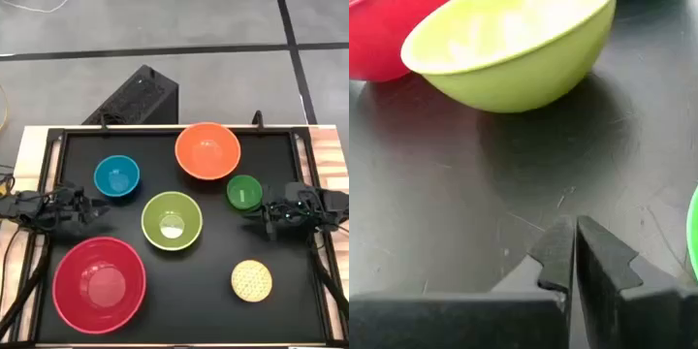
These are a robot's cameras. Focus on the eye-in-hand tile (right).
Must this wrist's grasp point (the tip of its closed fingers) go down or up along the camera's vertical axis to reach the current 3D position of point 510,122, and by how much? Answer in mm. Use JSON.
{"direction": "up", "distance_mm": 63}

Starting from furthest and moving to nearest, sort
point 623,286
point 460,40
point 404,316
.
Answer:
point 460,40
point 623,286
point 404,316

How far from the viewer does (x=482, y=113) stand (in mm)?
293

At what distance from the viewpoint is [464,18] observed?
301 mm

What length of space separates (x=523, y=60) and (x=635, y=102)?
0.09m

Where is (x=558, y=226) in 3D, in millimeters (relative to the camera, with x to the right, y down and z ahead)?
(11, 15, 92)

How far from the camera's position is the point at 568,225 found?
92 millimetres

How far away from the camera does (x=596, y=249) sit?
7.6cm

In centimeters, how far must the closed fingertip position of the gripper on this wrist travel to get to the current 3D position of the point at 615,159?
10.3

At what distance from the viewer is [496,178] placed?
224mm

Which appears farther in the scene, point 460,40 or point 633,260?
point 460,40

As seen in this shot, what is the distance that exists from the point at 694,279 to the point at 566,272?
0.321ft

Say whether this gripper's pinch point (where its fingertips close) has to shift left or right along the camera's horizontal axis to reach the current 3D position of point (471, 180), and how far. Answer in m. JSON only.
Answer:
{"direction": "left", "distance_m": 0.053}

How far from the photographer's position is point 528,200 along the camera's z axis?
19.9cm

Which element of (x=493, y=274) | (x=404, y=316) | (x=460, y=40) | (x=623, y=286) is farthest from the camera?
(x=460, y=40)

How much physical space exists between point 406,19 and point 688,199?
350mm

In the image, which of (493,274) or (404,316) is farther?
(493,274)

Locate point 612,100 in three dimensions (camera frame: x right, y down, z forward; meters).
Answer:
(0.069, -0.058, 0.241)

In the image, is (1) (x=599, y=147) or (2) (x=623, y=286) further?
(1) (x=599, y=147)

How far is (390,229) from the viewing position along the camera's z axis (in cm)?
22.5

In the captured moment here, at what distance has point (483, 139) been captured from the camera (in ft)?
0.86

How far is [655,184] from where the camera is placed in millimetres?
175

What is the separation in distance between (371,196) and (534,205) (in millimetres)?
147

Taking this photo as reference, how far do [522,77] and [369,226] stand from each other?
0.15 metres

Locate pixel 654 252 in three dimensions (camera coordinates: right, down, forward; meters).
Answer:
(0.063, 0.038, 0.148)

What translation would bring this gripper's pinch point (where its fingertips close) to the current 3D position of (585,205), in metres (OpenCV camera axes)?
(0.020, -0.001, 0.073)
